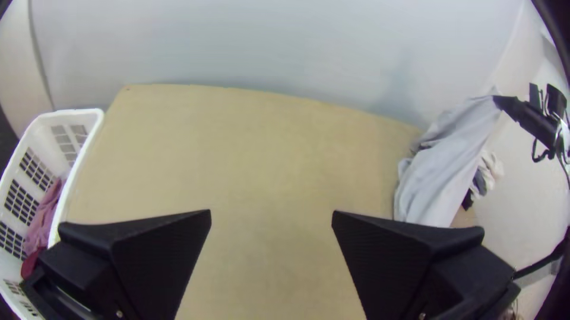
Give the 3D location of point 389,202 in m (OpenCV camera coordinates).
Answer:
(0.270, 0.087, 0.403)

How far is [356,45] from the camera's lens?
1.513ft

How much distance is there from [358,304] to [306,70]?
1.841ft

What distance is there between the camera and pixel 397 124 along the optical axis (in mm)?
624

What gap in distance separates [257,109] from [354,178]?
0.28 metres

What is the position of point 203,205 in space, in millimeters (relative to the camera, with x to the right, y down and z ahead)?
(-107, 67, 312)

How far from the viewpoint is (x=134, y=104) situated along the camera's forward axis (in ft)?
1.34

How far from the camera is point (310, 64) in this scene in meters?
0.51

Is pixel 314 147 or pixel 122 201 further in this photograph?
pixel 314 147

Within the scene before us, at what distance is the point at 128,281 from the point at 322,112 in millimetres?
558

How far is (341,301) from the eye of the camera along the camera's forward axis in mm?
259

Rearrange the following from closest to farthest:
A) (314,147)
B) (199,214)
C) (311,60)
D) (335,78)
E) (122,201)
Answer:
(199,214) → (122,201) → (314,147) → (311,60) → (335,78)

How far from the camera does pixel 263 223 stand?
31.8 centimetres

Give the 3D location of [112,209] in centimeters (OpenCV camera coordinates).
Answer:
(-26.5, 7.6, 26.2)

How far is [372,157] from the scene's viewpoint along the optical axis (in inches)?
18.81

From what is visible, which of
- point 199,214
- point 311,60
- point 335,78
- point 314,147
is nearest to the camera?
point 199,214

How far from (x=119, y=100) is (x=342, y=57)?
0.62m

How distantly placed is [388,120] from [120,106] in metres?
0.82

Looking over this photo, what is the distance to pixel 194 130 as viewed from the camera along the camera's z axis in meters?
0.40

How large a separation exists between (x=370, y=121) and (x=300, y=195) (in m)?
0.39

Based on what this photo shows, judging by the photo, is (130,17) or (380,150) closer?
(130,17)

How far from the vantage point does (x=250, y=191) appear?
1.138 ft

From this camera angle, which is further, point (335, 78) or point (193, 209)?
point (335, 78)
